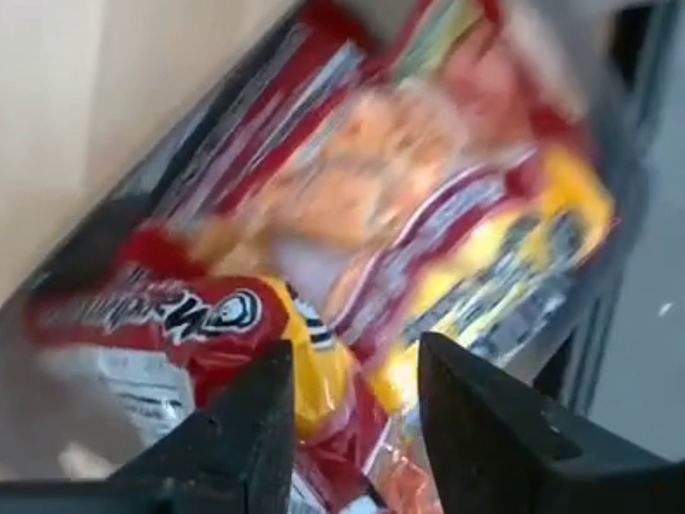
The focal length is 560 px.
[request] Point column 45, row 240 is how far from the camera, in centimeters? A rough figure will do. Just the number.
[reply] 18
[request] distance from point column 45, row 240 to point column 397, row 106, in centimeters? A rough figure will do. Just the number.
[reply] 12
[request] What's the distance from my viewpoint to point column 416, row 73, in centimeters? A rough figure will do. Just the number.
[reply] 16
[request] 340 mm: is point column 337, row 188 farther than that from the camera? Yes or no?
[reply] no
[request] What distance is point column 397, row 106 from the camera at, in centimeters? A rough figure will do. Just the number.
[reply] 16
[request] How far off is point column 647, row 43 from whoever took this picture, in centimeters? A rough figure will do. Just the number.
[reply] 29
